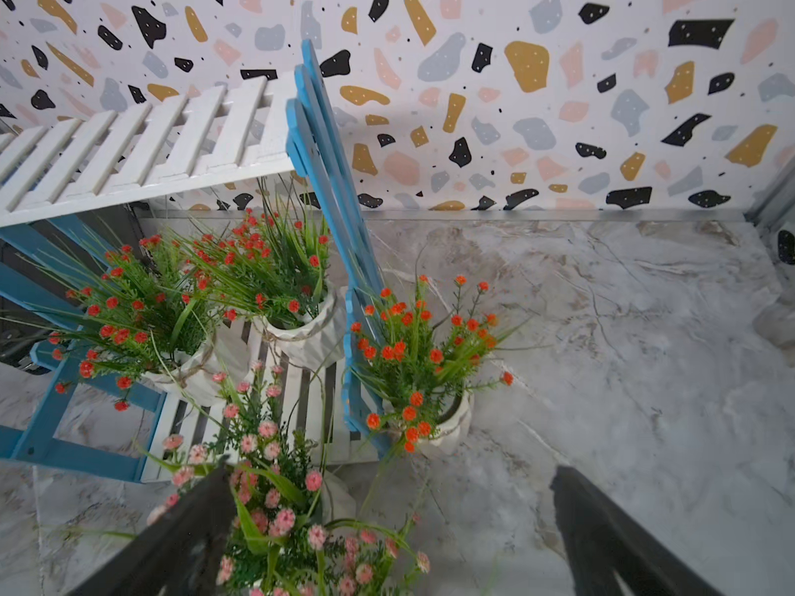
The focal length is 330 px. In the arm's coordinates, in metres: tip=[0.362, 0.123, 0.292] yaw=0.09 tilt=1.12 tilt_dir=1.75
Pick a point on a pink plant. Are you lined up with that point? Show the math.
Pink plant: pixel (313, 481)
Going straight down, the gripper lands at: (448, 541)
Error right in the picture ≈ -0.076 m
Error up in the picture ≈ 0.023 m
Picture right, in the arm's axes = (cos(yaw), sin(yaw)) = (cos(0.09), sin(0.09)) = (0.996, 0.090)
Picture up, in the arm's axes = (-sin(yaw), cos(yaw)) = (-0.090, 0.996)
Move = error right · picture right + error up · picture up = -0.076 · (0.996, 0.090) + 0.023 · (-0.090, 0.996) = (-0.078, 0.016) m
New position = tip + move = (0.362, 0.123) + (-0.078, 0.016) = (0.284, 0.139) m
Length of the move = √((-0.078)² + 0.016²) = 0.080 m
Lined up (within 0.02 m)? 0.080 ≥ 0.02, so no
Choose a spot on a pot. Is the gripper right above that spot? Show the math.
Pot: pixel (220, 354)
Going straight down, the gripper lands at: (448, 541)
Error right in the picture ≈ -0.235 m
Error up in the picture ≈ 0.158 m
Picture right, in the arm's axes = (cos(yaw), sin(yaw)) = (cos(0.09), sin(0.09)) = (0.996, 0.090)
Picture up, in the arm's axes = (-sin(yaw), cos(yaw)) = (-0.090, 0.996)
Move = error right · picture right + error up · picture up = -0.235 · (0.996, 0.090) + 0.158 · (-0.090, 0.996) = (-0.248, 0.136) m
New position = tip + move = (0.362, 0.123) + (-0.248, 0.136) = (0.114, 0.259) m
Length of the move = √((-0.248)² + 0.136²) = 0.283 m
Lined up (within 0.02 m)? 0.283 ≥ 0.02, so no
